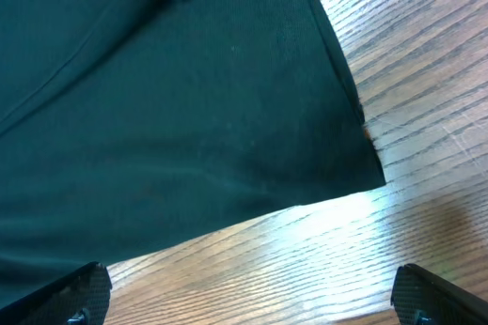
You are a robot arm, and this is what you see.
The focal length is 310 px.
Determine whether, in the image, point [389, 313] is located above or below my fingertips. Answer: Below
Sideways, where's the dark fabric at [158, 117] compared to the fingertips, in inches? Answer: Left: 2.5 inches
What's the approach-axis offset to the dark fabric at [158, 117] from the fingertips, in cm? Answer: 13.2 centimeters
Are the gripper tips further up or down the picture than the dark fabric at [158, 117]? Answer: Down
